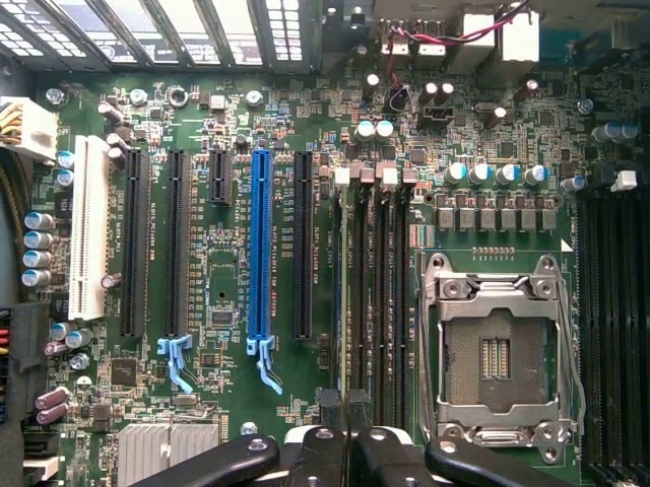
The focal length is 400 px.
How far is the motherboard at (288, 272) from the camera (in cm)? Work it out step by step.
Actual size ≈ 27.3 cm
Opposite edges: (28, 274), (577, 271)
Apparent size = sqrt((577 - 28)^2 + (274 - 271)^2) = 549 px
Depth = focal length * actual size / apparent size = 400 * 27.3 / 549 = 19.9 cm
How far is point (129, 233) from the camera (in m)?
0.19
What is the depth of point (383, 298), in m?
0.20
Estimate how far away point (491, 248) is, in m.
0.20
